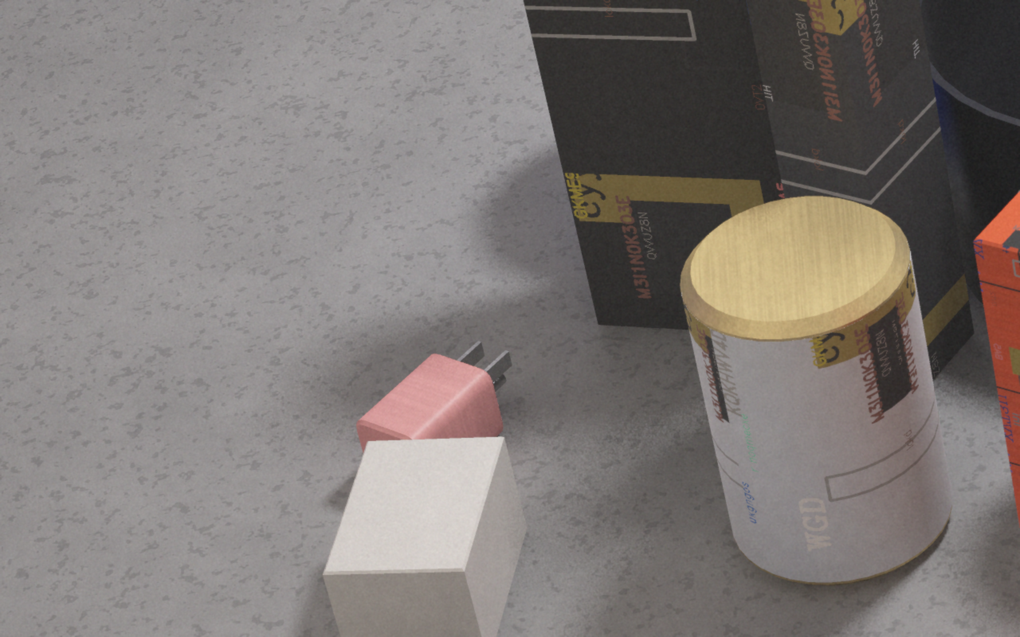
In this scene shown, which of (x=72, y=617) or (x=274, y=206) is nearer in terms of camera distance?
(x=72, y=617)

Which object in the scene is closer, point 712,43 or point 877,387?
point 877,387

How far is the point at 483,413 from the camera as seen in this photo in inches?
57.88

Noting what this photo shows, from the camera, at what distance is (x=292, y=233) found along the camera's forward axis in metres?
1.610

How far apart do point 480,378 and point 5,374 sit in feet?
0.679

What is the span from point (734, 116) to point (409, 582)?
0.202 m

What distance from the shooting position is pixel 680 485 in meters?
1.443

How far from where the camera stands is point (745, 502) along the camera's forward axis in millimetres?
1377

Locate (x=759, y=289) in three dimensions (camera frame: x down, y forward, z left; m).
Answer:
(-0.009, 1.337, -0.079)

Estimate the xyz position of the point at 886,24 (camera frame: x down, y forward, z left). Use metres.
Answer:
(-0.096, 1.382, -0.123)

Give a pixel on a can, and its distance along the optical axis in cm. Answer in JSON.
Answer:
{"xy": [818, 389], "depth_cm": 133.2}

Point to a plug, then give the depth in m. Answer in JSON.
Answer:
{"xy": [441, 401], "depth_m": 1.459}

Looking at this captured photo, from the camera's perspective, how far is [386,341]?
60.75 inches

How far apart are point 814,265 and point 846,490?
0.074 meters

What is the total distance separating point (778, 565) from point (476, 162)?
29.6 centimetres

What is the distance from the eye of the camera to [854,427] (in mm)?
1343

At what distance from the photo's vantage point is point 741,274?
134.5 cm

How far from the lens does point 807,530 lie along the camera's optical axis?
1.368 meters

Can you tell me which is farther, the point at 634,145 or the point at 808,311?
the point at 634,145
